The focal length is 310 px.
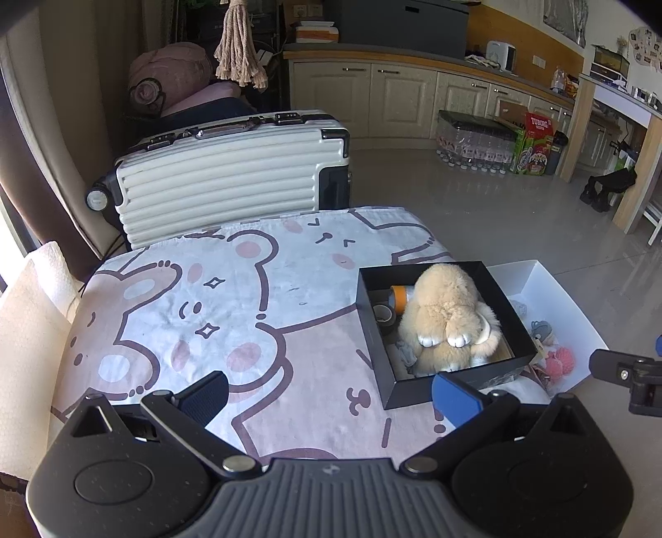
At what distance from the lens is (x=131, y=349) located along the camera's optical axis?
39.1 cm

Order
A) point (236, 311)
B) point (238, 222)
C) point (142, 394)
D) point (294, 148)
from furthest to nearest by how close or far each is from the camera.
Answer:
point (238, 222) → point (294, 148) → point (236, 311) → point (142, 394)

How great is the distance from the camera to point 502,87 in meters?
1.191

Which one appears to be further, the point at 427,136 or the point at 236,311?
the point at 427,136

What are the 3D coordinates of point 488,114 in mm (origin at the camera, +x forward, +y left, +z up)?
(1308, -865, 1033)

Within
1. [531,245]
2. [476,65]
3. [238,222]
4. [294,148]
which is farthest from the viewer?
[476,65]

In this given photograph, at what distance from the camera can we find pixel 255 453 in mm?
304

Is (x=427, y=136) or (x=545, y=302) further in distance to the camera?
(x=427, y=136)

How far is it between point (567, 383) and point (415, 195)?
827 mm

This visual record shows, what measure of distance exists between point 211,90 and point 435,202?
0.823 meters

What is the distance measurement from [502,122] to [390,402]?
1615 millimetres

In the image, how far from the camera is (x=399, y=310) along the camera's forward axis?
0.409 m

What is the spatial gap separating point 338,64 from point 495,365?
1.314 m

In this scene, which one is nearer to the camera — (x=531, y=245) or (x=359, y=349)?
(x=359, y=349)

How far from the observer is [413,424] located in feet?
1.074

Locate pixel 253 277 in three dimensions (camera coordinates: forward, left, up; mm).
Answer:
(493, 125, 41)

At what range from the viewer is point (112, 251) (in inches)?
21.97

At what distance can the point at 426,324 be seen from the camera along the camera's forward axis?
34.9 cm

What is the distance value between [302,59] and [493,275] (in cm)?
111.6

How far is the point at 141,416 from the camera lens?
8.0 centimetres

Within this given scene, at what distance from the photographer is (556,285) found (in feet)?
1.911

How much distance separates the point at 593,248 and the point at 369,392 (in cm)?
123.2

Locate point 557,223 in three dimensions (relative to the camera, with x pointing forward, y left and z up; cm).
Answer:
(102.4, -96.4, 33.8)
